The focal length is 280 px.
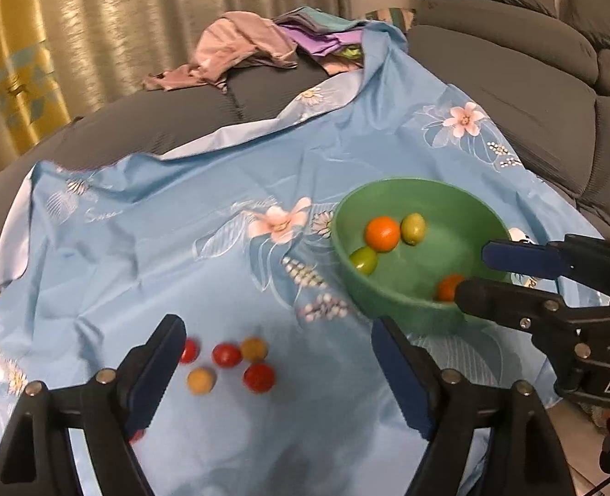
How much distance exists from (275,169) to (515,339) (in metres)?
0.477

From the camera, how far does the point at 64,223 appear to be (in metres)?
0.405

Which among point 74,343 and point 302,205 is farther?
point 302,205

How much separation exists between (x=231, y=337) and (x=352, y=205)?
203mm

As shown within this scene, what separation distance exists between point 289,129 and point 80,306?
0.560 m

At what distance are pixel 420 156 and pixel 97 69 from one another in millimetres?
1015

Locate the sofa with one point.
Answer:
(511,96)

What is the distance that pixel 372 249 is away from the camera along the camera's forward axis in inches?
12.80

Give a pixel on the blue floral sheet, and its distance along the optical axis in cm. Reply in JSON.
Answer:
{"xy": [171, 237], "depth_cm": 39.7}

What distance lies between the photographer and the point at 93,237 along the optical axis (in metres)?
0.419

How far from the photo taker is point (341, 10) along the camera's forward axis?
3.397 feet

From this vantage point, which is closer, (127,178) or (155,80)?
(127,178)

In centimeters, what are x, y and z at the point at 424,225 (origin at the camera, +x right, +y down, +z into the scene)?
(15.9, -2.9, 35.0)

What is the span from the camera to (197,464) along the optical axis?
0.605 feet

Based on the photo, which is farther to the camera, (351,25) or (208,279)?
(351,25)

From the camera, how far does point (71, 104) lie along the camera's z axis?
0.616 metres

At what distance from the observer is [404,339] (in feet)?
0.305

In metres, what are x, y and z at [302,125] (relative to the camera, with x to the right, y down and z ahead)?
(-0.002, -0.292, 0.625)

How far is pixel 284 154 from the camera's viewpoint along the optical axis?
1.836ft
